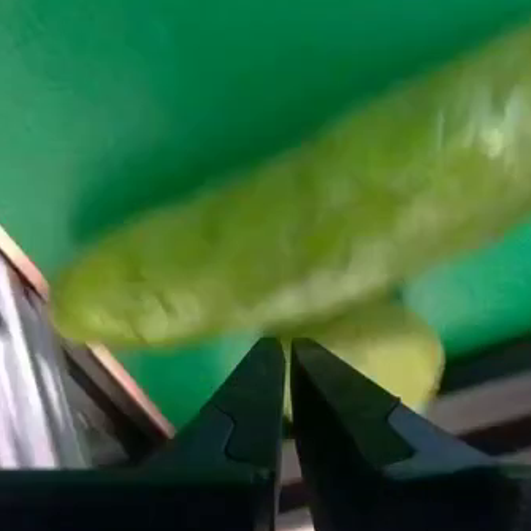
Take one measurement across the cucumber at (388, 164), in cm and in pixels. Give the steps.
Actual size ≈ 4.6 cm
Endpoints: (360, 108), (437, 263)
Apparent size = √((437 − 360)² + (263 − 108)²) = 173 px
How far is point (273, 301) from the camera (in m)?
0.143
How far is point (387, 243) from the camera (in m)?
0.131
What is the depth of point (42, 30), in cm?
13.1
